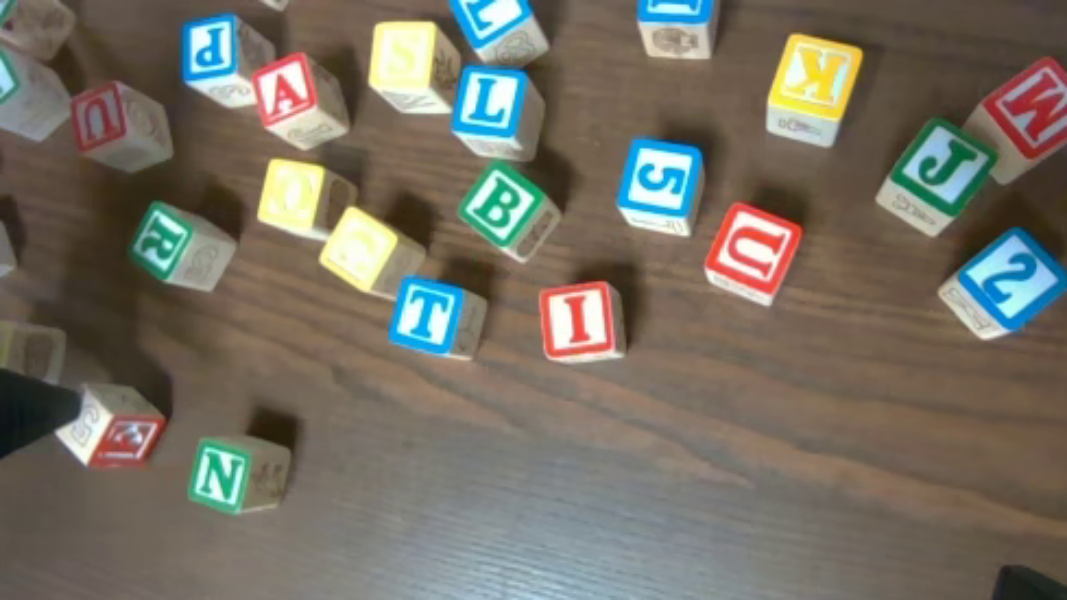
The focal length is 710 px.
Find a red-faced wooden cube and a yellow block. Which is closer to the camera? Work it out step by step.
Red-faced wooden cube: at (114, 433), depth ~ 34.5 cm
Yellow block: at (817, 75), depth ~ 27.8 cm
Comparison: 27.8 < 34.5
Closer to the camera: yellow block
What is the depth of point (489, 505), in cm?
33.1
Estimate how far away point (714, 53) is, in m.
0.318
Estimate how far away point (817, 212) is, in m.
0.306
